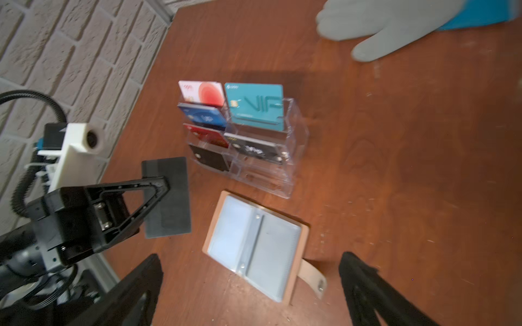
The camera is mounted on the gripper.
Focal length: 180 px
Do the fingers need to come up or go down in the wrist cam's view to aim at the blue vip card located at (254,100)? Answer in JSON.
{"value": "up"}
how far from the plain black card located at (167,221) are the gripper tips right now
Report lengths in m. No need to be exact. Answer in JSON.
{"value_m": 0.16}
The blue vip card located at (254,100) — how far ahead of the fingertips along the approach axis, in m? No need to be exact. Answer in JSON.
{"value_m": 0.18}
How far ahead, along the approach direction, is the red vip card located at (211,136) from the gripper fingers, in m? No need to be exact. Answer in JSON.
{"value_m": 0.24}
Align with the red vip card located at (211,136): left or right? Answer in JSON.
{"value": "left"}
